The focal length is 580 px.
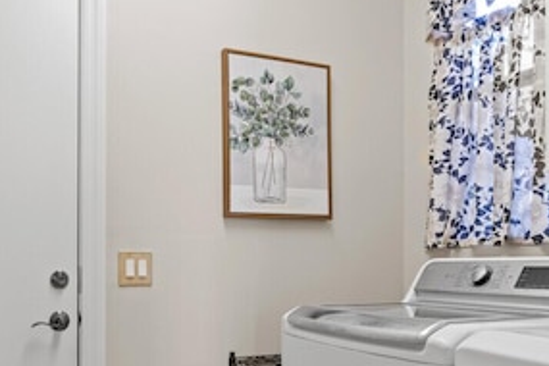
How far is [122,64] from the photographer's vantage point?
208cm

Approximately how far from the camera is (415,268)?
2608 mm

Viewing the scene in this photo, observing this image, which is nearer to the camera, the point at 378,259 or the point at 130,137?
the point at 130,137

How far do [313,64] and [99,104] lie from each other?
3.10 feet

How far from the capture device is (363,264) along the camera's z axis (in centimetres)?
254

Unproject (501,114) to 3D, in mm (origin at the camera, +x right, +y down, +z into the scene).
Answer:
(795, -226, 2262)

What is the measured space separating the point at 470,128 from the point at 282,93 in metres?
0.73

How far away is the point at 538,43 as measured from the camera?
2.17 m

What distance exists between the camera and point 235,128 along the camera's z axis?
89.7 inches

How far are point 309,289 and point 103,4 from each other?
1.32m

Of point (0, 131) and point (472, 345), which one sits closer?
point (472, 345)

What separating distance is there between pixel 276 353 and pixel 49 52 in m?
1.40

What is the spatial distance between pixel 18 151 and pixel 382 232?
156cm

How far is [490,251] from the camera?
91.0 inches

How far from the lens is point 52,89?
1925mm

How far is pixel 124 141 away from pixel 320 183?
84 centimetres

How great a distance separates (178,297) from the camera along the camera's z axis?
208cm

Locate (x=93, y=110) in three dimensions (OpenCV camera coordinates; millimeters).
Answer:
(-620, -242, 1959)

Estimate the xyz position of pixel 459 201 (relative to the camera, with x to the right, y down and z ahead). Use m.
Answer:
(0.71, 0.09, 2.40)

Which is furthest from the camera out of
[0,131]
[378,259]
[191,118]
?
[378,259]

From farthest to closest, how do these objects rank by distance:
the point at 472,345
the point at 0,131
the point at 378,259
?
the point at 378,259
the point at 0,131
the point at 472,345

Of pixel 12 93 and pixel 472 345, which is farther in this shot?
pixel 12 93

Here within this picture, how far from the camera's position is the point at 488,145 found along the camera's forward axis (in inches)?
90.7
